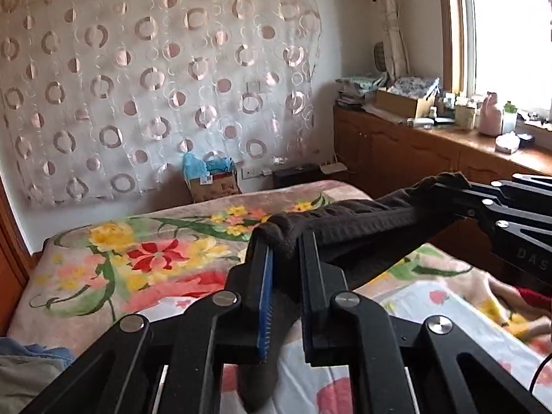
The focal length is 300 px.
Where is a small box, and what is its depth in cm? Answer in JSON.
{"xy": [222, 185], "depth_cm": 171.0}
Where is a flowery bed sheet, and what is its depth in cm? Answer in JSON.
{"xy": [157, 262], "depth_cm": 91.3}
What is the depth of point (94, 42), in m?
1.347
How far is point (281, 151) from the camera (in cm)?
200.7
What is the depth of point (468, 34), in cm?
141.9
